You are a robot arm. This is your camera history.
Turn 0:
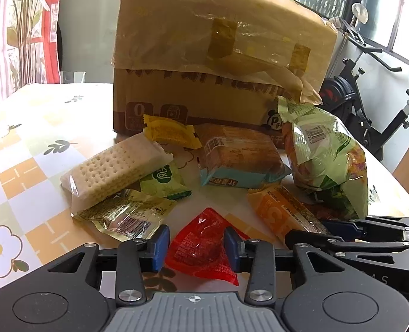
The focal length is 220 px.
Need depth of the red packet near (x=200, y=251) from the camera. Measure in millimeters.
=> 147 mm
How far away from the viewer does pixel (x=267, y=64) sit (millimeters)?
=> 249 mm
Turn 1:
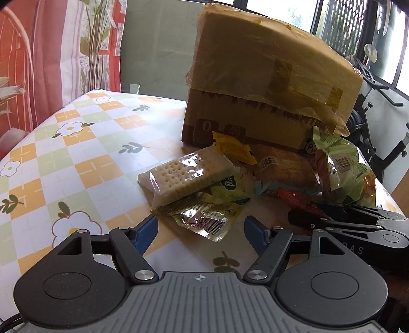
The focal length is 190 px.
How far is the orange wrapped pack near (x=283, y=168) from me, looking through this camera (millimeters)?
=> 237 mm
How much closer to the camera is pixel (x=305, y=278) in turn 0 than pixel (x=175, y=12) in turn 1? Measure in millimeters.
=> 914 mm
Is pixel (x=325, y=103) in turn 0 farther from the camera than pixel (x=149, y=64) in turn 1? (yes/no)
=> yes
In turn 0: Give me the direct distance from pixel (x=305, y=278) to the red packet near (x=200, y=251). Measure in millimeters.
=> 93 mm
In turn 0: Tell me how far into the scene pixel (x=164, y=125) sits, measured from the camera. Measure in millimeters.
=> 247 mm
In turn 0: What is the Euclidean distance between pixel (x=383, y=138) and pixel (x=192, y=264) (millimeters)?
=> 1495 mm
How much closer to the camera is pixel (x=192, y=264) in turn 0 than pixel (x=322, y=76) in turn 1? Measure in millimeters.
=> 78 mm
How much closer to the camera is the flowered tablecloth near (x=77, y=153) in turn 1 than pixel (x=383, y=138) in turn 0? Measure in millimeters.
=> 822 mm
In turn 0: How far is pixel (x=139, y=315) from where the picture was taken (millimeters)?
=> 48 mm
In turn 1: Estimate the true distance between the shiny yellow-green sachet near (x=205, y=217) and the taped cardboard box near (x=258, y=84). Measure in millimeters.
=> 190 mm
